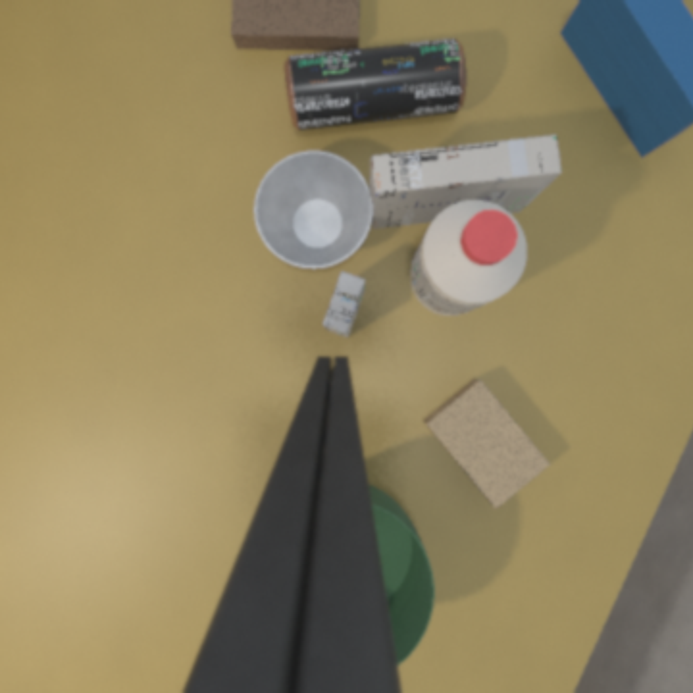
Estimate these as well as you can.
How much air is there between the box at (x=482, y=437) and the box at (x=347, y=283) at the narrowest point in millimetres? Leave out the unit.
90
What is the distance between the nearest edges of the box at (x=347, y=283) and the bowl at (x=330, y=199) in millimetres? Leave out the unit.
10
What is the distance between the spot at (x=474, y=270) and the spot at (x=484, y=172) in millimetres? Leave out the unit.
73
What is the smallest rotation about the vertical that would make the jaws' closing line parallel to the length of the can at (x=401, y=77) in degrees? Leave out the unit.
6
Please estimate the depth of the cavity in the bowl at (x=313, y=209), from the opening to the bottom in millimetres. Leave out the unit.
40
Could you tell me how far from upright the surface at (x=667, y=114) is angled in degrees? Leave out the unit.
0
